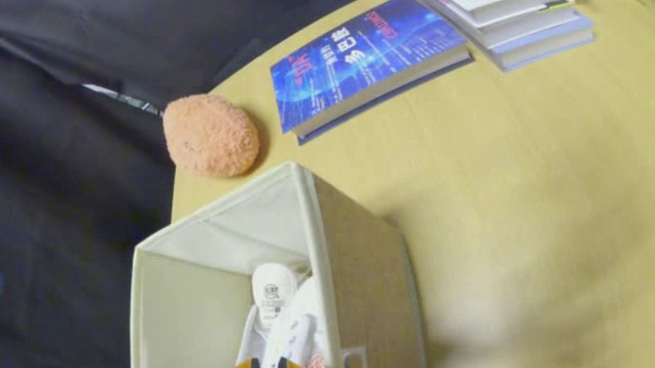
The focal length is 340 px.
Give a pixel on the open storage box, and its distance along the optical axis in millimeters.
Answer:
(367, 288), 192 millimeters

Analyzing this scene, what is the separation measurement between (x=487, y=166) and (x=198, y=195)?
0.45 meters

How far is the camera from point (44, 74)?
522mm

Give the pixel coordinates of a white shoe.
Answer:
[287, 330]

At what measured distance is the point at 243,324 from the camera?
1.001 feet

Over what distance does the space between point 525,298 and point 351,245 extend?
6.60 inches

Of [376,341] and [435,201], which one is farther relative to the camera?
[435,201]

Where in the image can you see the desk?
(578,216)

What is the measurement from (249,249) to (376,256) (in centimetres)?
11.8

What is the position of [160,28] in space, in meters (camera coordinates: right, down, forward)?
(-0.319, -0.393, 0.574)

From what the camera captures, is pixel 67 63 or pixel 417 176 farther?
pixel 67 63

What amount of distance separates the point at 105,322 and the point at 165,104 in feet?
1.98

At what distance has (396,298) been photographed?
230 mm

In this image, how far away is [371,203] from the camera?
35.8 centimetres

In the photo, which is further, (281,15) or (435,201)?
(281,15)

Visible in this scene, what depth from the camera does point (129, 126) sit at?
26.80 inches

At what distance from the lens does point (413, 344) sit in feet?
0.76

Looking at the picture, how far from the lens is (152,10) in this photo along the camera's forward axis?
0.53 meters

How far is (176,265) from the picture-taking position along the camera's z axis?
0.907 feet

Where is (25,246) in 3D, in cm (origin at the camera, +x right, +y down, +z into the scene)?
(-50.5, 9.7, 39.1)
